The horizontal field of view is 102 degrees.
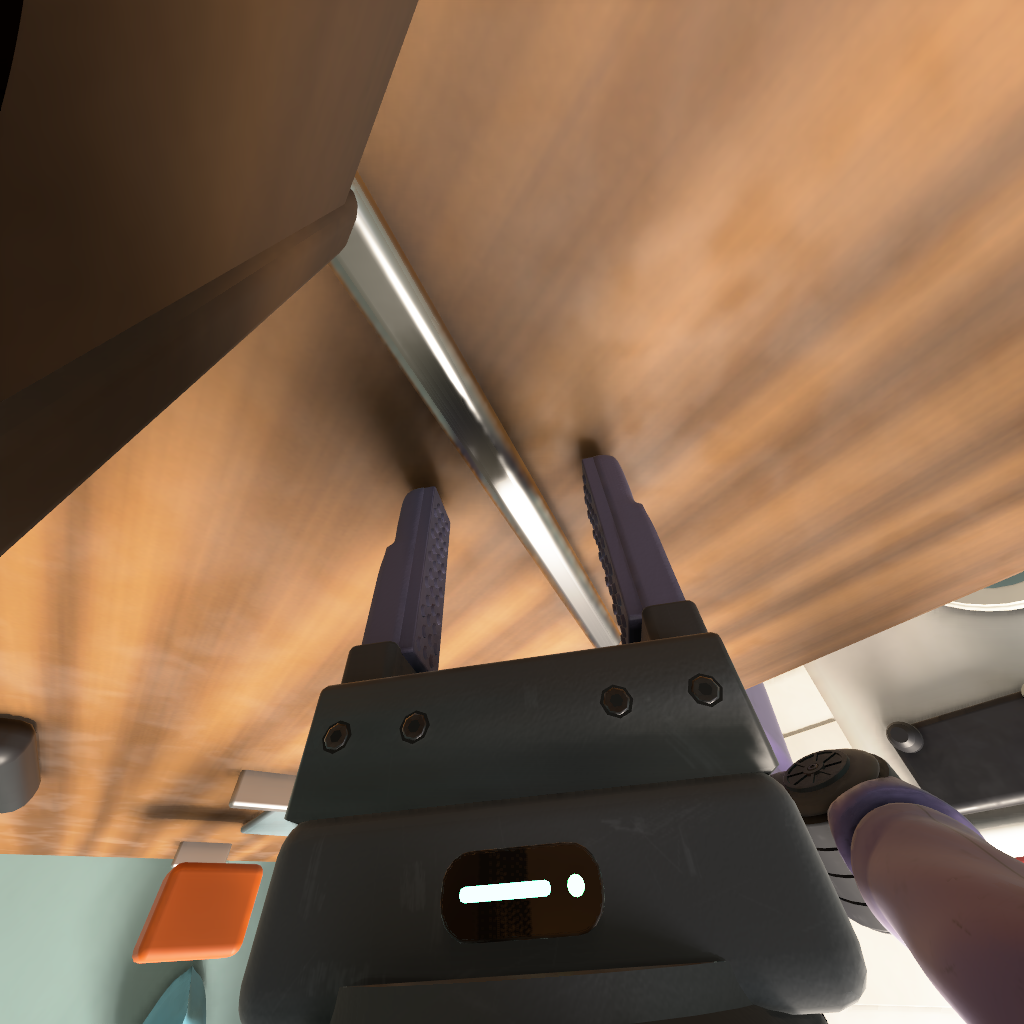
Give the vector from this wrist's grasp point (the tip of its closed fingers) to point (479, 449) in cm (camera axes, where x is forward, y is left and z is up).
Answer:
(-1.6, 0.9, 1.1)

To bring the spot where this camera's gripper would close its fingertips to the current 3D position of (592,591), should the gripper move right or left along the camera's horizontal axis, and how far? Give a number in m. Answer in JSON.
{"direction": "right", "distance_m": 0.033}

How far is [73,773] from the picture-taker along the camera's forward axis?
12.07 inches

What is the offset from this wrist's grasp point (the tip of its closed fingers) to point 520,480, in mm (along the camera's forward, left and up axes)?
(-7, -3, 3)

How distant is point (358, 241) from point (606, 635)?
169 millimetres

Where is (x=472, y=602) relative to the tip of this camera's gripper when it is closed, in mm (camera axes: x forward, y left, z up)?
(51, 17, -46)

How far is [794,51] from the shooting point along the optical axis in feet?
0.24

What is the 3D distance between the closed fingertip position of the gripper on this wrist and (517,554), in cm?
3.8

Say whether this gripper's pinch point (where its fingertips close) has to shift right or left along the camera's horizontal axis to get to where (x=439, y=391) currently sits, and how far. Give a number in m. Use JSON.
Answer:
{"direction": "left", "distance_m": 0.018}

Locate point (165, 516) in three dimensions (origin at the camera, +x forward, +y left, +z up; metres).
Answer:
(0.138, 0.117, -0.002)

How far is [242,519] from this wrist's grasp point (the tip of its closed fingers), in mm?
93

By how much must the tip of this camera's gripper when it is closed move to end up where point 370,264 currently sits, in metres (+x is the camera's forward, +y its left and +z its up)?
(-0.048, 0.028, 0.043)

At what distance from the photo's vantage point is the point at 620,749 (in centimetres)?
5.7

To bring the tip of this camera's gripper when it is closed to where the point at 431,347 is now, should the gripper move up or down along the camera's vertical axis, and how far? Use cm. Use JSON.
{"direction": "up", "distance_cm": 3.1}

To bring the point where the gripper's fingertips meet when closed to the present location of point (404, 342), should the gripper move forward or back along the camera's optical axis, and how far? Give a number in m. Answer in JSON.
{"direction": "back", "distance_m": 0.037}

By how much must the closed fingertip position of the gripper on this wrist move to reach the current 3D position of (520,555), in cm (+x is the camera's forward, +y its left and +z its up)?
(3.1, -0.3, -2.3)

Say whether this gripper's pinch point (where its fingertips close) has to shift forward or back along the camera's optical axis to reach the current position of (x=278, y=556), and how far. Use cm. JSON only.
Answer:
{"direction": "forward", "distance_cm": 2.4}

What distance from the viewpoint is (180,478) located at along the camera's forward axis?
5.03 inches
